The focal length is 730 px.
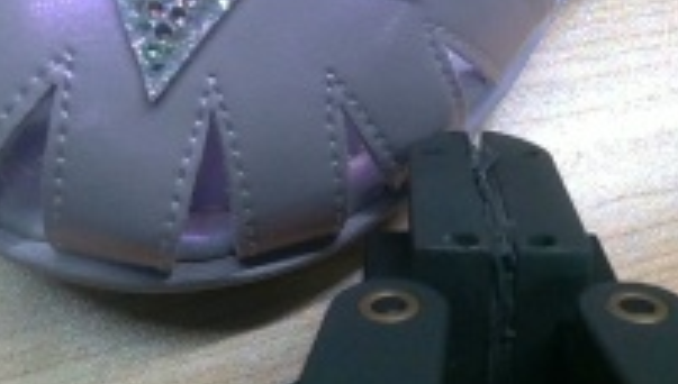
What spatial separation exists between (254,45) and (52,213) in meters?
0.03

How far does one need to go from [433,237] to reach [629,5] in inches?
3.27

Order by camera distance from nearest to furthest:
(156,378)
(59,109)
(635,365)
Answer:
(635,365) → (59,109) → (156,378)

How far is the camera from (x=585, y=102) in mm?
129

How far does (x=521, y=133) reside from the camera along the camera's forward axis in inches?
4.96

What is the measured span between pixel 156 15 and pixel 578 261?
0.06 meters

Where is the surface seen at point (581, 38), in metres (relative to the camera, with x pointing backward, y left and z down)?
(-0.133, -0.046, -0.029)

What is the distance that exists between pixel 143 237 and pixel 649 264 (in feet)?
0.27

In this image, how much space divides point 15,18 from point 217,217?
0.03m

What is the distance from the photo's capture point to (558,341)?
0.263 feet

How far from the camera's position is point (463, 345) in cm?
8.1

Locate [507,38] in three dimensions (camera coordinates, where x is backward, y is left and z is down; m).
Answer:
(-0.109, -0.026, -0.023)

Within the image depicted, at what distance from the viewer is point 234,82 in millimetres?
89

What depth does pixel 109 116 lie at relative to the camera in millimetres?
86

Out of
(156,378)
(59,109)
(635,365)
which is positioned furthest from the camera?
(156,378)

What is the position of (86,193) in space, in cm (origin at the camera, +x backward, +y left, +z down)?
(-8.8, 2.9, 0.0)

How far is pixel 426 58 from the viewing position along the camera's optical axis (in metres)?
0.10

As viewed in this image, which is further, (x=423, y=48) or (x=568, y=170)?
(x=568, y=170)

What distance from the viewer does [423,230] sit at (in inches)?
3.25

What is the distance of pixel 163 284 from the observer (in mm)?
97

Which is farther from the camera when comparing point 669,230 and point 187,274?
point 669,230

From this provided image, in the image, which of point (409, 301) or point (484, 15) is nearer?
point (409, 301)
